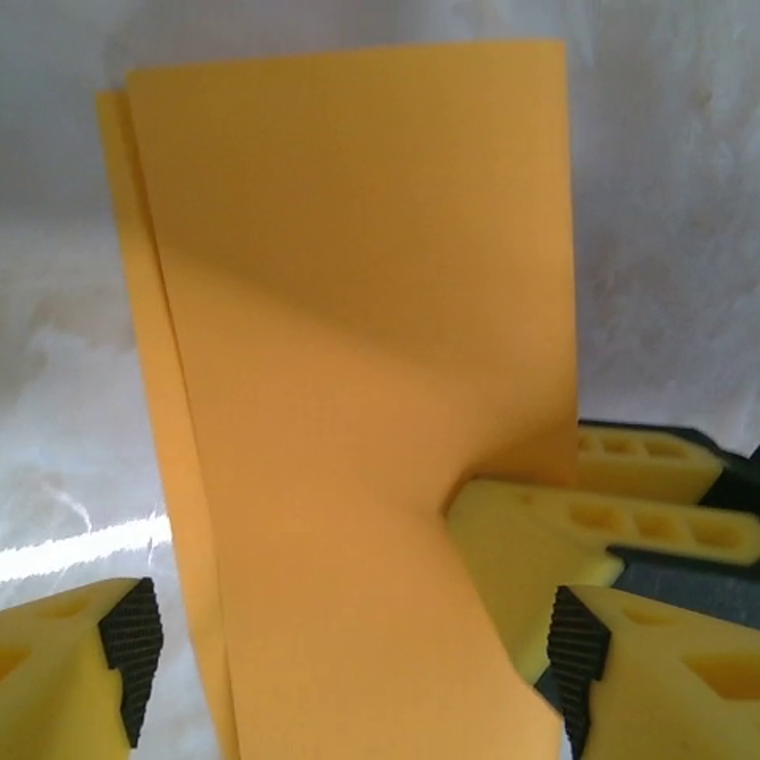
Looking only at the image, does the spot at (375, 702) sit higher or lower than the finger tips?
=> The spot at (375, 702) is lower in the image.
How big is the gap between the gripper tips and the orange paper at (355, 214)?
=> Distance is 0.08 m.
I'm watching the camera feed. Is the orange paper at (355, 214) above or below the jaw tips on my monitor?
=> In the picture, the orange paper at (355, 214) is above the jaw tips.
